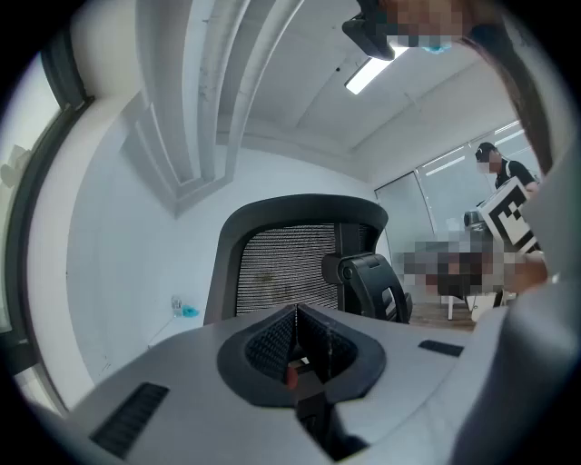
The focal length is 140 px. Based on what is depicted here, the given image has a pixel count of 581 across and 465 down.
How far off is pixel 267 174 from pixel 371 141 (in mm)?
2233

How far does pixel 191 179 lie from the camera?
1126 mm

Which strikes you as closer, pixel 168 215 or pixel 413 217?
pixel 168 215

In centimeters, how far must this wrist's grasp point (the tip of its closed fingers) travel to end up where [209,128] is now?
105.8

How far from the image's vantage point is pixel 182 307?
2.962 ft

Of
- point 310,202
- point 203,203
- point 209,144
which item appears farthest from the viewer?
point 203,203

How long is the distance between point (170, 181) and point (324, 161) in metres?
2.16

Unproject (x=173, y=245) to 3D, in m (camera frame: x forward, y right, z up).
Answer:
(0.979, -1.029, -0.113)

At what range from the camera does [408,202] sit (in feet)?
6.82

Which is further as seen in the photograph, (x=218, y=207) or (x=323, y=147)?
(x=323, y=147)

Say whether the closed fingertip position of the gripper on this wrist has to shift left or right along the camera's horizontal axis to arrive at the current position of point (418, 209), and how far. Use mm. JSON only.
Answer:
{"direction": "right", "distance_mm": 2259}

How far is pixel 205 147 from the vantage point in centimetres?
81.1

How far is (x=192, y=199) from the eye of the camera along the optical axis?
1119 mm

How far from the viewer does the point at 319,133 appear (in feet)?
6.46

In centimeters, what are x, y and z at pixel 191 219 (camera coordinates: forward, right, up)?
(109.1, -92.2, 12.4)

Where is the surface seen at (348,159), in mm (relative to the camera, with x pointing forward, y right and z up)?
(2490, 1156, 1504)

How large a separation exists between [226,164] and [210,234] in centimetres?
64.4

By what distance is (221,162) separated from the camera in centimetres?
132.1

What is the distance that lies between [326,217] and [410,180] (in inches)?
118.53

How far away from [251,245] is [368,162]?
10.293ft

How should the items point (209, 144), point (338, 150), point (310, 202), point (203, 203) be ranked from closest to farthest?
point (310, 202) → point (209, 144) → point (203, 203) → point (338, 150)

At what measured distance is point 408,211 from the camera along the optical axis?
207.3cm

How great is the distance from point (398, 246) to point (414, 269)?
1.739 feet

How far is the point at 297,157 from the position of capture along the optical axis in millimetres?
1874

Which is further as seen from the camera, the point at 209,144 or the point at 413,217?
the point at 413,217

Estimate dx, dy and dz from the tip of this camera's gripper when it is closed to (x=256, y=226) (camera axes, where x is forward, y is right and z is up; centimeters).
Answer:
(1.2, -4.0, 5.9)

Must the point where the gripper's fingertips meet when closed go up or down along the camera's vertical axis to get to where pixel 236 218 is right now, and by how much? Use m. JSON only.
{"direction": "up", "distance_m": 0.067}
